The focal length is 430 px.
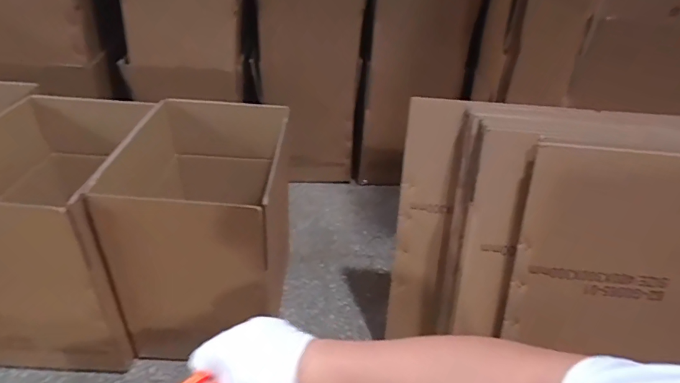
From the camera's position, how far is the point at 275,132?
1098 mm

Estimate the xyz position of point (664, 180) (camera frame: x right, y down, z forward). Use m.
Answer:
(0.558, -0.019, 0.746)

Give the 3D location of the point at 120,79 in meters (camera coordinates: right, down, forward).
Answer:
(-0.646, -0.328, 1.276)

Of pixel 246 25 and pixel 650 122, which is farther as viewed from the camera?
pixel 246 25

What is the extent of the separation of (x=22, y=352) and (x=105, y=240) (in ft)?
1.183

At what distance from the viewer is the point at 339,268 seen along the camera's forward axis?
4.007 feet

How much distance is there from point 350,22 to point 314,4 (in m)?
0.330

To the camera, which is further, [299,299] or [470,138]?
[299,299]

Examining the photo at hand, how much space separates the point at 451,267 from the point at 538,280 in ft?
0.532

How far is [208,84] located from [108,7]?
0.317 meters

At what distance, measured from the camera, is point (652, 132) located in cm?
82.7

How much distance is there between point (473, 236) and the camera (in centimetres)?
81.1

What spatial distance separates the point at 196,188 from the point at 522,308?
833mm

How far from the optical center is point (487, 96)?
1339mm

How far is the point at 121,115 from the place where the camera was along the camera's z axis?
1076 mm

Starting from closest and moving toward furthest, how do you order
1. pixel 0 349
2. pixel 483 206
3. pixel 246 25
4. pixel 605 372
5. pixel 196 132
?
1. pixel 605 372
2. pixel 483 206
3. pixel 0 349
4. pixel 196 132
5. pixel 246 25

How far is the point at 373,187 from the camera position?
1.547 m

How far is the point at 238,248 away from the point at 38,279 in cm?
36.2

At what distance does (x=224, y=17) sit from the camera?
1182 mm

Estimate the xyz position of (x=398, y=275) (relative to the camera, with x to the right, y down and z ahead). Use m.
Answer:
(0.127, 0.182, 0.940)

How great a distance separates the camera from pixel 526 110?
31.94 inches

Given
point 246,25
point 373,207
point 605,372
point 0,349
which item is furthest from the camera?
point 373,207

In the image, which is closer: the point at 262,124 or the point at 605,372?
the point at 605,372
